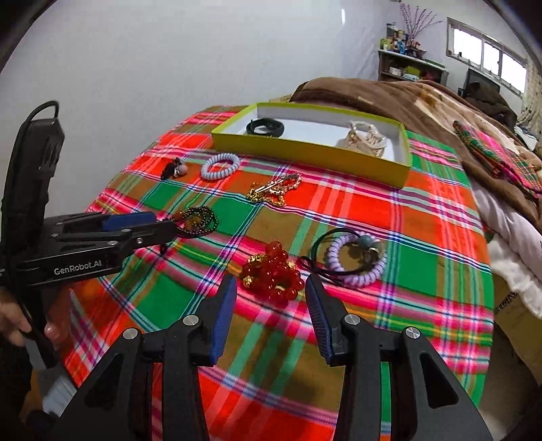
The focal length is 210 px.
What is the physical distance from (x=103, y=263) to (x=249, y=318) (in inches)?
4.23

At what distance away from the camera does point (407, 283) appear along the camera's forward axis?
0.14 m

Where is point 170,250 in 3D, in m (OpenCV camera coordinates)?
(-0.098, 0.022, 0.190)

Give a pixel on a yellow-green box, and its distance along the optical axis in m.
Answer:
(305, 149), 0.236 m

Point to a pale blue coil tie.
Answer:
[220, 166]

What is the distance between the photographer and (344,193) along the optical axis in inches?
8.47

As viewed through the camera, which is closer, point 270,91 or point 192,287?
point 192,287

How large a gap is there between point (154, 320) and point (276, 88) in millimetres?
1289

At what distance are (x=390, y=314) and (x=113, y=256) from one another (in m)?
0.20

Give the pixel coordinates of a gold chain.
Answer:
[274, 190]

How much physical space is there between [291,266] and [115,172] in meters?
0.96

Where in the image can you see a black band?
(266, 127)

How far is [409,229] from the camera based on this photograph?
17.3 cm

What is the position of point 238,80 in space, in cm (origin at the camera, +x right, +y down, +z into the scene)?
(-15.8, -76.4, 88.1)

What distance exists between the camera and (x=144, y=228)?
145 millimetres

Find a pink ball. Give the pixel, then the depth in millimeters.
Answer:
(182, 169), 272 millimeters

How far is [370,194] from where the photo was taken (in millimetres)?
210

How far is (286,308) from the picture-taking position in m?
0.14

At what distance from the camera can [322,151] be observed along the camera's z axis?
228 mm

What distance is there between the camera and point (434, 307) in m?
0.12

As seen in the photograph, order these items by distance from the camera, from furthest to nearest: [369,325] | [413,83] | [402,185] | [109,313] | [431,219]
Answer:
[413,83] → [402,185] → [431,219] → [109,313] → [369,325]

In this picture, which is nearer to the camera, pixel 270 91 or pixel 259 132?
pixel 259 132

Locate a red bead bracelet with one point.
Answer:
(274, 271)
